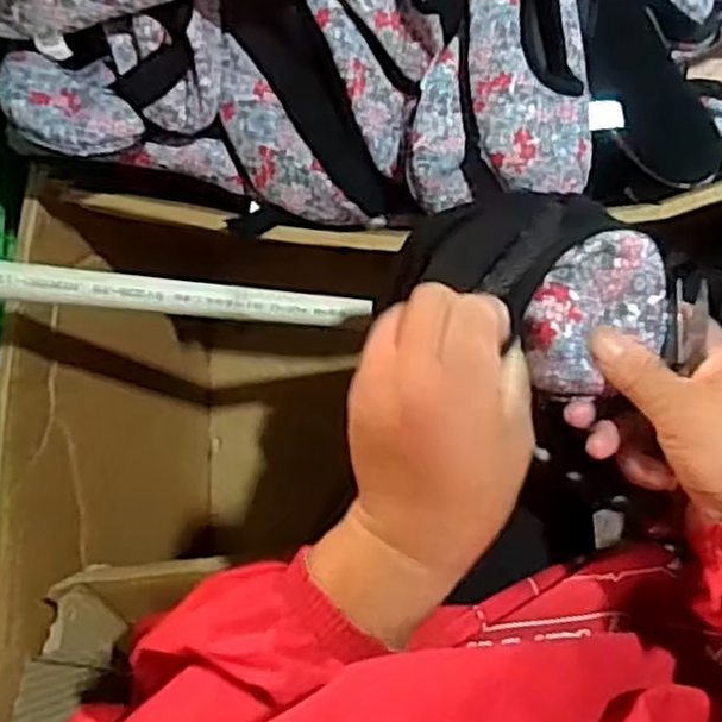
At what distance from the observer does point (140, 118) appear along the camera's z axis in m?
0.660

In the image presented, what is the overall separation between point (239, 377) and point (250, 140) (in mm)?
357

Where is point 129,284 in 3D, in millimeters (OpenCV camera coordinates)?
(-156, -52, 643)

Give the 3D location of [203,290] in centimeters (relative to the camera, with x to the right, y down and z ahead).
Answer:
(-11.0, -5.0, 66.6)

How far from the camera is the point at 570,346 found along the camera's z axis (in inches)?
15.62

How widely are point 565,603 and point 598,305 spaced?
16.2 cm

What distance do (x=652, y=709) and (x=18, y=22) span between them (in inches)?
23.00

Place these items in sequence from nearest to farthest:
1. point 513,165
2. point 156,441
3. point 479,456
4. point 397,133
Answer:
point 479,456 → point 513,165 → point 397,133 → point 156,441

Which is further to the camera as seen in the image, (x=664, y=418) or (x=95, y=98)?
(x=95, y=98)

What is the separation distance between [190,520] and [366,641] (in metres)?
0.576

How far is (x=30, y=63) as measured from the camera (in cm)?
65.0

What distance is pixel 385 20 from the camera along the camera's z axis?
2.180 feet

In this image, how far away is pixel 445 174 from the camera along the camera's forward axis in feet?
2.156

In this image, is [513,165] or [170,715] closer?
[170,715]

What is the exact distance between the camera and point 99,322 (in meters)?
0.798

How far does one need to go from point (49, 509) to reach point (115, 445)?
154mm

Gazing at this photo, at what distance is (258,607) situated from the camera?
389mm

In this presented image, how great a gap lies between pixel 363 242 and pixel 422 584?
1.200ft

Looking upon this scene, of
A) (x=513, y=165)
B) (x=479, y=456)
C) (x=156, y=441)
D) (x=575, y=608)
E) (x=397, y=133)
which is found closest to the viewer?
(x=479, y=456)

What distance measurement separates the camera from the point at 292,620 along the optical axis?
1.258 feet

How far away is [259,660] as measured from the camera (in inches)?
14.60

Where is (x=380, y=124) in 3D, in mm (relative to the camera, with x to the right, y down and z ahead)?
(17, -179, 682)

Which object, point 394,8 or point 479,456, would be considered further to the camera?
point 394,8
